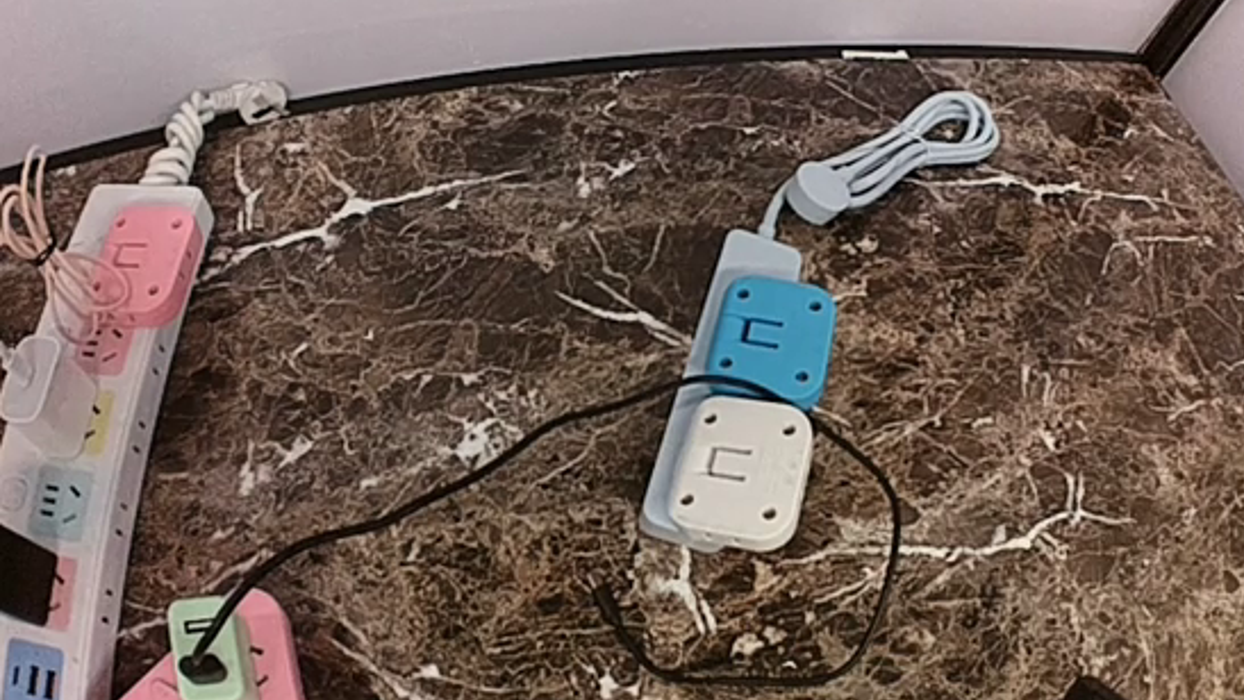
If I'm facing the camera, should I look to my right or left of the blue plug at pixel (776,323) to find the socket strip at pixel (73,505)? -> right
If a printed copy of the photo were rotated by 180 degrees once, where would the socket strip be, left or right? -> right
If this image were a map with north pointing down, which of the socket strip or the blue plug would lie further north? -> the socket strip
